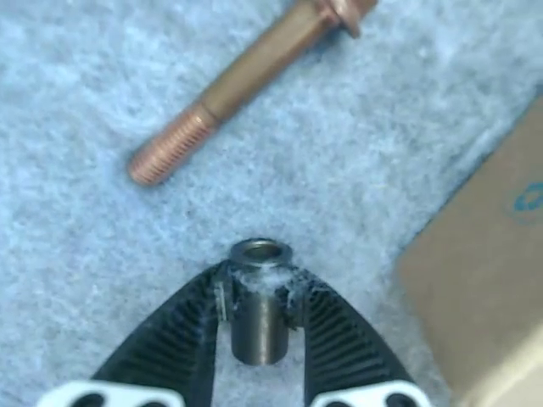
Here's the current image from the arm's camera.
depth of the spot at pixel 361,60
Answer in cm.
9.6 cm
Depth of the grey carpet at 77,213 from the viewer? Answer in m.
0.113 m
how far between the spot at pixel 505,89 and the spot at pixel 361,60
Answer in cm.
3.8 cm
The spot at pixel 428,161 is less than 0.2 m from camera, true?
yes
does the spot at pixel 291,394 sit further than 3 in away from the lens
yes
